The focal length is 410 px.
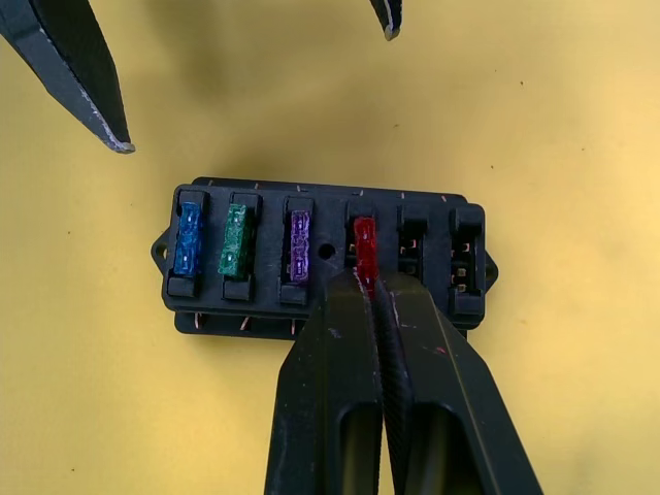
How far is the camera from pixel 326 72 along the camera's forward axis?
0.151 m

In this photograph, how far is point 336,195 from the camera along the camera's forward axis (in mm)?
117

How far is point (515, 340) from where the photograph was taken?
0.136 meters

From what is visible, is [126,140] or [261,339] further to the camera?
[261,339]

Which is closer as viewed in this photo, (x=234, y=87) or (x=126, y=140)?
(x=126, y=140)

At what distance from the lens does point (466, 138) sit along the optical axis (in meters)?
0.149

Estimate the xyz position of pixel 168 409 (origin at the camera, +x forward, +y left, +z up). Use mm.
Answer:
(128, 51, -52)

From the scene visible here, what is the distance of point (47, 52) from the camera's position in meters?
0.088

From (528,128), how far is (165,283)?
0.136 m

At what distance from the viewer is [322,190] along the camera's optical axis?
12.2 centimetres

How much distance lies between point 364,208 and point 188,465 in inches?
3.76

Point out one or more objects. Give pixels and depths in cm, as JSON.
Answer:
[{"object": "red fuse", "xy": [363, 244], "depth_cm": 10.8}, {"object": "purple fuse", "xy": [300, 238], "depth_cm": 11.1}, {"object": "fuse box", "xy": [325, 258], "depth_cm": 11.5}, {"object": "blue fuse", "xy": [190, 234], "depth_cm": 11.0}, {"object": "green fuse", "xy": [236, 236], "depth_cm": 10.8}]

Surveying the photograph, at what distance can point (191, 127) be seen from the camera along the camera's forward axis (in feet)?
0.474

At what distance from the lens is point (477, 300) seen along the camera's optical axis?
11.2 cm

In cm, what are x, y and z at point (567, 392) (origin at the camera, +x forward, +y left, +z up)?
(13.4, -7.9, -4.9)

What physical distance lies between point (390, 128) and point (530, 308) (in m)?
0.080

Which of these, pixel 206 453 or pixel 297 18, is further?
pixel 297 18

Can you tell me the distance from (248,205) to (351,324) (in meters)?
0.056
